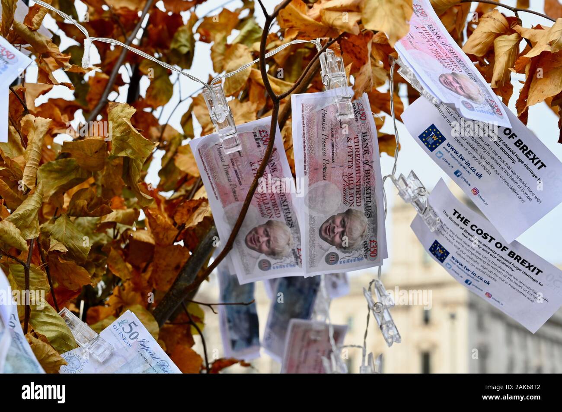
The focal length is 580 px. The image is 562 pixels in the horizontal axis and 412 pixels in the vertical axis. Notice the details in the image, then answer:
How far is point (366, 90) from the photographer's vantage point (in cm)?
50

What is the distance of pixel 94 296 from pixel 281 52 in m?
0.39

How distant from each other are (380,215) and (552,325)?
19.4 m

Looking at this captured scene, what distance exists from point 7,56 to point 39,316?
0.66 feet

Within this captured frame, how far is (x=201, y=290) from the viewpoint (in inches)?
424

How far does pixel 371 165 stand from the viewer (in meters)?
0.56

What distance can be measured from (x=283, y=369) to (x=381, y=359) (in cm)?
34

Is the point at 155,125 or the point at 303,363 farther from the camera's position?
the point at 303,363

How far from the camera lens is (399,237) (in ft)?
56.7

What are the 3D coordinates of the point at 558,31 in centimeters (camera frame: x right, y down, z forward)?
(24, -15, 50)

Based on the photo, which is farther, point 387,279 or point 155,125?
point 387,279

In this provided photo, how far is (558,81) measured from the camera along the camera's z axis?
0.51 m

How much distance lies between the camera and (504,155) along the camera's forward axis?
0.54 meters

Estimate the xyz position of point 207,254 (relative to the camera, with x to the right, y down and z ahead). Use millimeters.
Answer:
(-82, 54, 656)

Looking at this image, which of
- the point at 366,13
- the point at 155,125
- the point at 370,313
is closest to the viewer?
the point at 366,13

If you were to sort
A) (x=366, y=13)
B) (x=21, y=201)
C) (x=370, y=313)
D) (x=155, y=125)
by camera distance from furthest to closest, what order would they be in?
(x=155, y=125)
(x=370, y=313)
(x=21, y=201)
(x=366, y=13)

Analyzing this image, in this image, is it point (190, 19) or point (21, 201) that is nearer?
point (21, 201)

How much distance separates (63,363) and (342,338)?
2.42ft

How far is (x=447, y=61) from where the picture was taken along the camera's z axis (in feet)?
1.64

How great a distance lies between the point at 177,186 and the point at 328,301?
0.36 meters

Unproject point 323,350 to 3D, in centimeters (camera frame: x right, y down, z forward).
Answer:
(8, 26, 106)

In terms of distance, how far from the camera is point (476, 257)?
1.92 ft

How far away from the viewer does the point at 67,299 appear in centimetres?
56
